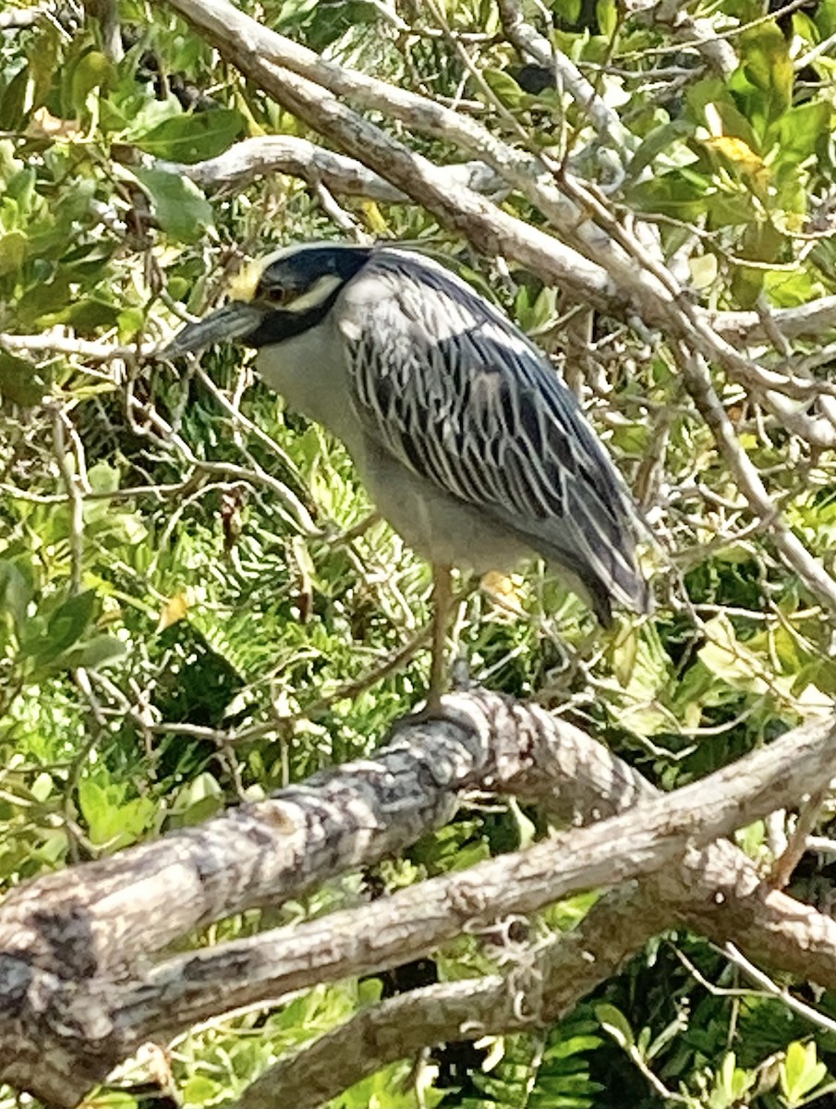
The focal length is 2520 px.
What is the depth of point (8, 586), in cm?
169.7
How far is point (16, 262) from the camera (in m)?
1.619
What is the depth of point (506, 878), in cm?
159.2
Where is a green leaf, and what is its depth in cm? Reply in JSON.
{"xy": [192, 135], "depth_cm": 164.9}
